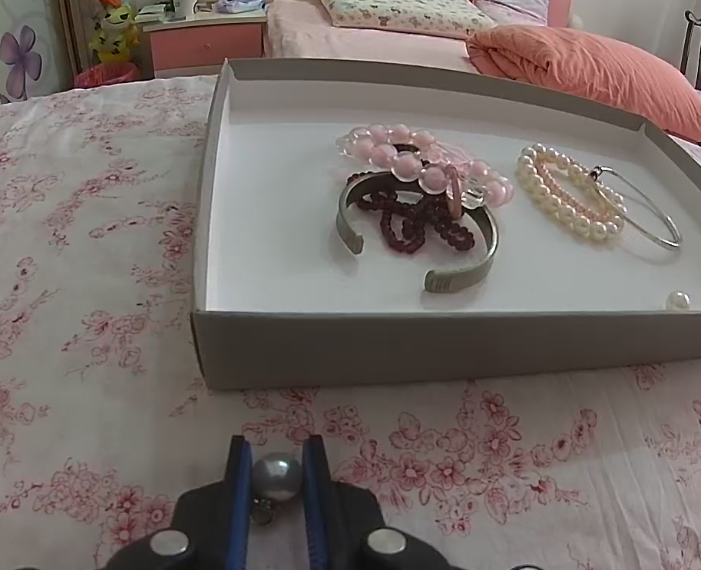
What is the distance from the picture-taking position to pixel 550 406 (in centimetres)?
14.9

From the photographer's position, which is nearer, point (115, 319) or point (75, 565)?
point (75, 565)

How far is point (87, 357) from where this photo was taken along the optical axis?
0.139 meters

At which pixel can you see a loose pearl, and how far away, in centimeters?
[676,301], 18.7 centimeters

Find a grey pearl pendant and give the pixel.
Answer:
(277, 478)

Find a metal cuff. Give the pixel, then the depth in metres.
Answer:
[464, 276], 0.177 metres

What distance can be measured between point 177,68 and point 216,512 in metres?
1.932

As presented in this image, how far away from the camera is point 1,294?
15.3cm

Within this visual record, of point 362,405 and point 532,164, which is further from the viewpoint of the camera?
point 532,164

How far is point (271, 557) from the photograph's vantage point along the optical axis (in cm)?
10.4

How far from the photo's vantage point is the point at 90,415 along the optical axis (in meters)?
0.124

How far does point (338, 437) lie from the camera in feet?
0.434

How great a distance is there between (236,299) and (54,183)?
0.456 ft

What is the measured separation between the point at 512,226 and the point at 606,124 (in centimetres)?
18.8

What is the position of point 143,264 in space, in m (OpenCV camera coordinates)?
(-0.081, -0.009, 0.173)

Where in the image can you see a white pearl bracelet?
(571, 192)

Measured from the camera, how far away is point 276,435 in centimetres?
13.0

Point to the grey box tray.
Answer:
(494, 342)

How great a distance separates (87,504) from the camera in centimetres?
10.4

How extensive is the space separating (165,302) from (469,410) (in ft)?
0.366

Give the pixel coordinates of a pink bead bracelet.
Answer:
(395, 146)

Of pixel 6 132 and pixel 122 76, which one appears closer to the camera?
pixel 6 132

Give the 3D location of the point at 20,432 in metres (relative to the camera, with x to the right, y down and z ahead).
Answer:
(-0.101, 0.044, 0.114)
